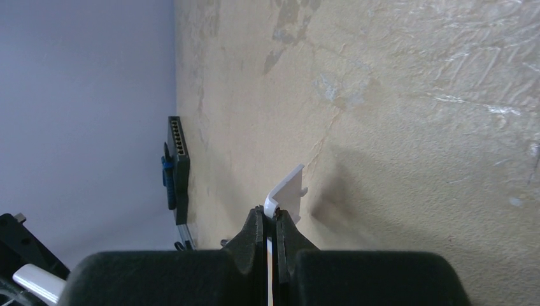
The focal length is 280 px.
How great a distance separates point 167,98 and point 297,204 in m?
0.643

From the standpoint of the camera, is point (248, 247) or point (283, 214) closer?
point (248, 247)

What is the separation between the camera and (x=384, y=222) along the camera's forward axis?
0.417 ft

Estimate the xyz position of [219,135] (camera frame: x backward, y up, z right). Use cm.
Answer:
(-36.4, 2.8, -7.3)

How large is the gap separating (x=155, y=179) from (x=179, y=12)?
0.427 metres

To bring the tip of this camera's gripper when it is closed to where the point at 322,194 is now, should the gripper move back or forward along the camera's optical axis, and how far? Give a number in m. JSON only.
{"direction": "forward", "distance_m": 0.021}

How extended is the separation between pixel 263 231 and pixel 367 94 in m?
0.081

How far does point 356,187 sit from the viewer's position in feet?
0.467

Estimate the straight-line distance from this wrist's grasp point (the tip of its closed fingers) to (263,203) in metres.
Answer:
0.104

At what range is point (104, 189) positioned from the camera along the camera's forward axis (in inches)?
27.91

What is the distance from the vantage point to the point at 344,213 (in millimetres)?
151

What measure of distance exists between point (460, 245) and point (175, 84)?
0.699 m

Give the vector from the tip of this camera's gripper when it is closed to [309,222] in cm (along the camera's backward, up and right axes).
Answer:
(-3.6, -1.8, 2.4)

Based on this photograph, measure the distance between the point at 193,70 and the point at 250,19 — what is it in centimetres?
26.6

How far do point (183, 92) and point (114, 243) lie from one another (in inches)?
18.87

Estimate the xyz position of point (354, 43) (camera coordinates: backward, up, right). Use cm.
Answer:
(-13.6, 5.6, 3.9)

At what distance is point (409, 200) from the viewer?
0.115m

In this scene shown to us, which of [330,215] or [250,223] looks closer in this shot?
[250,223]

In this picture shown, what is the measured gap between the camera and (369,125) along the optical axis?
13.1cm

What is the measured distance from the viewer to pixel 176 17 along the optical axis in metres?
0.620

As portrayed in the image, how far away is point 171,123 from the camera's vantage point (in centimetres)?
63.4

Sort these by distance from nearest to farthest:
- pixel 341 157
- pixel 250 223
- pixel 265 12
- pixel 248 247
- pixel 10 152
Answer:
1. pixel 248 247
2. pixel 250 223
3. pixel 341 157
4. pixel 265 12
5. pixel 10 152

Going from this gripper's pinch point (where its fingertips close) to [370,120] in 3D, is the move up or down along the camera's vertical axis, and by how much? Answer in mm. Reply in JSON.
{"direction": "up", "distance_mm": 44}

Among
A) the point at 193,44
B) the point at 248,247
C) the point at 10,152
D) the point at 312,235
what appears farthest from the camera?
the point at 10,152

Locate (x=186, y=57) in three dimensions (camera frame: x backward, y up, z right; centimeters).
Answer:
(-53.2, 19.3, -17.1)

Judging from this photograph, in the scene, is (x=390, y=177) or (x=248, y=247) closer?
(x=248, y=247)

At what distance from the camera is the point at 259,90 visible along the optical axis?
0.240m
